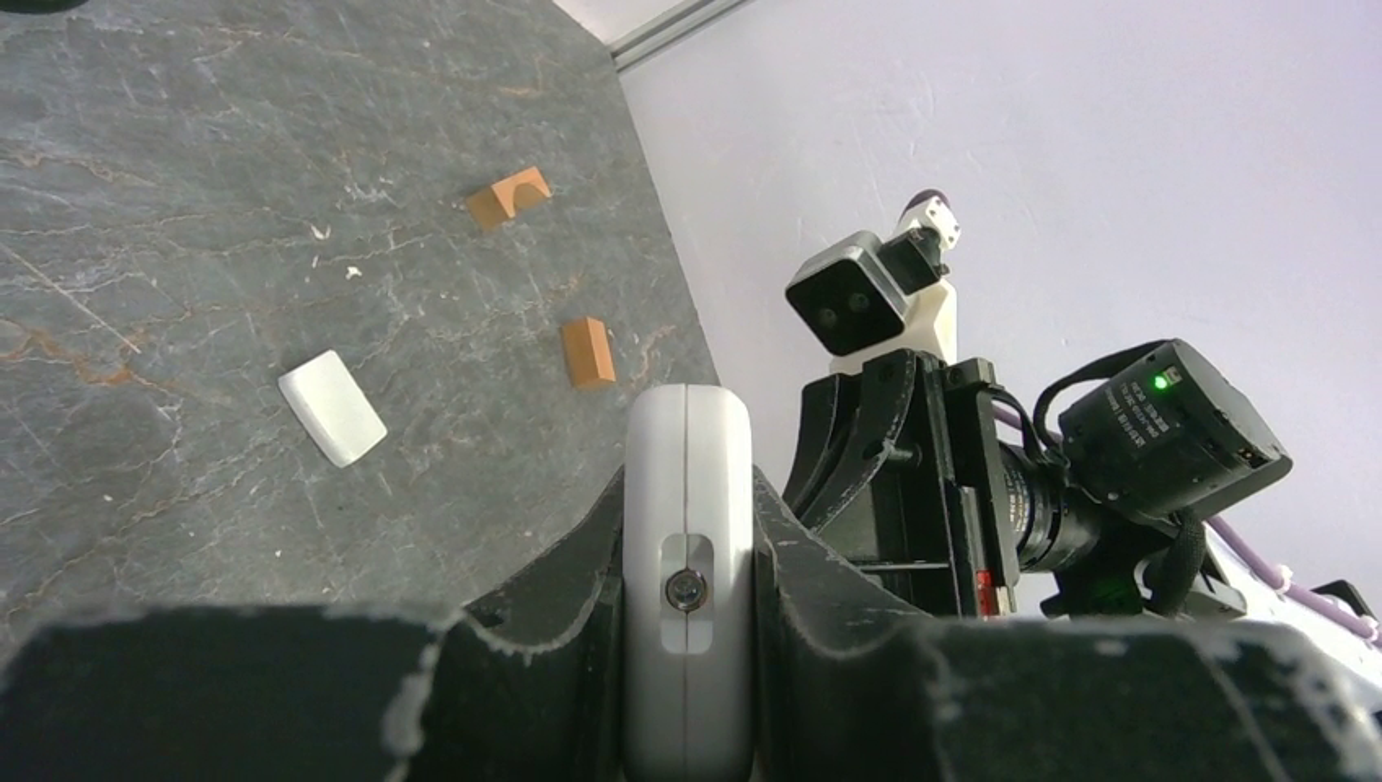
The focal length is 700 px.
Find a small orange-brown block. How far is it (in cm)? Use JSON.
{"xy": [582, 333], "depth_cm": 53.5}
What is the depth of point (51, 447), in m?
0.227
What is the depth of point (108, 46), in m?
0.287
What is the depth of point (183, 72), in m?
0.315
